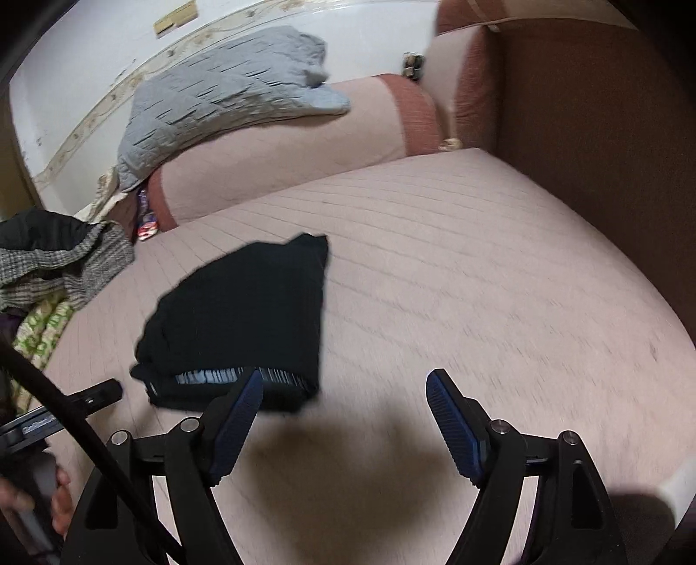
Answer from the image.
Input: If I'm looking through this camera, how far away is the spot at x=256, y=143?
Output: around 52.3 centimeters
Input: depth from camera for the grey quilted blanket @ x=226, y=100
Output: around 43.7 centimeters
Input: Distance from camera to the spot at x=137, y=319 minus distance to the spot at x=559, y=406: what is it?
Output: around 20.3 centimeters
Input: How far away from the viewer does the spot at x=171, y=380 sit?
Output: around 18.5 centimeters
Input: How far is the spot at x=252, y=371 from me, looking through this camera?
Output: around 10.8 centimeters
Input: what is distance between the grey quilted blanket @ x=226, y=100 and the spot at x=137, y=319
Output: around 49.6 centimeters
Input: Given the spot at x=201, y=168 and the spot at x=463, y=246, return the one farther from the camera.
Output: the spot at x=201, y=168
Input: Estimate the distance that separates the spot at x=201, y=168 and the spot at x=256, y=143.
Output: around 16.1 centimeters
